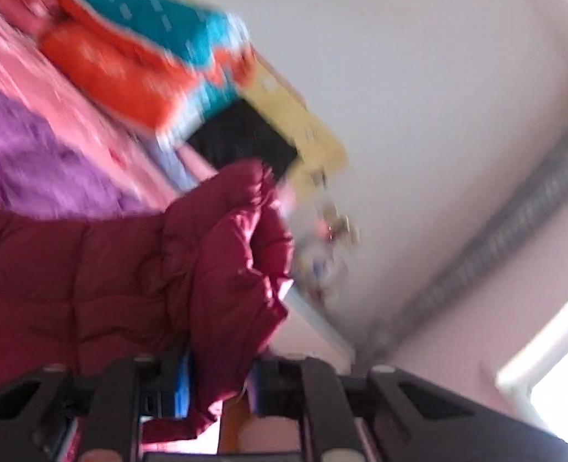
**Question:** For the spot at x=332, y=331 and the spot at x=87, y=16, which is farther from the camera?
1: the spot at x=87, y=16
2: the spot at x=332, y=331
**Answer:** 2

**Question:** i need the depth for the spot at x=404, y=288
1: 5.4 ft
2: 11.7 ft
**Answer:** 1

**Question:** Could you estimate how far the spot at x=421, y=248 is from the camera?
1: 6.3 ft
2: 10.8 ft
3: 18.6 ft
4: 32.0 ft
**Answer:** 1

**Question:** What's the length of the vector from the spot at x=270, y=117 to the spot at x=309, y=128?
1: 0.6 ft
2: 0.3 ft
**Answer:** 1

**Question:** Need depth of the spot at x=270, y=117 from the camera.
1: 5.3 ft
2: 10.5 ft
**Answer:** 1

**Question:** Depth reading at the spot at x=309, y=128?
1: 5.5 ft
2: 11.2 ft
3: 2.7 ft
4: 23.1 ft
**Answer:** 1

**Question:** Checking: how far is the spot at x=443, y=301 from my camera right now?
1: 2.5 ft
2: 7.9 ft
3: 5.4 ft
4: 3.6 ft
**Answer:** 3

